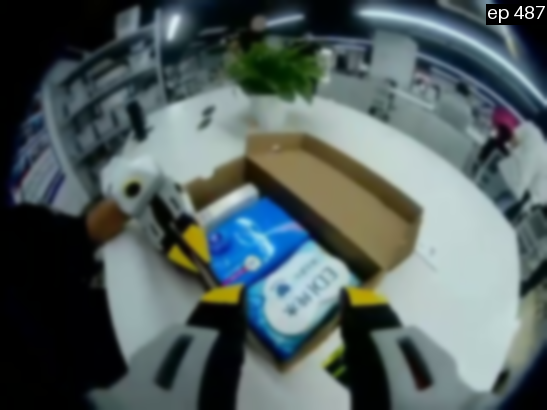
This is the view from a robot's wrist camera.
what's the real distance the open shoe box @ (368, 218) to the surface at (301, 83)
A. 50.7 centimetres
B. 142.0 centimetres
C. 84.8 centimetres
A
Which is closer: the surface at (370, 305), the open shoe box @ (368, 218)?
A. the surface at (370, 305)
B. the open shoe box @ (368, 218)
A
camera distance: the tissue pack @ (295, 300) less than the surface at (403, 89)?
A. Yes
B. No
A
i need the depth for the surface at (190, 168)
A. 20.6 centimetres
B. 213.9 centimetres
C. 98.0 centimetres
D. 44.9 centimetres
D
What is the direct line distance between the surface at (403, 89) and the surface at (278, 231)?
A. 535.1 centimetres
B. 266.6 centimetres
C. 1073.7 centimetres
A
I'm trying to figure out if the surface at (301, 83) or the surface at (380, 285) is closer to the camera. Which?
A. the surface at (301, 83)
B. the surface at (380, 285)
B
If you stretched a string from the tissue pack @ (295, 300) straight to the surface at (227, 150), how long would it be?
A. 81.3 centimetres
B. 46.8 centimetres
B
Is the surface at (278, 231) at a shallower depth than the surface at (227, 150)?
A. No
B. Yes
B
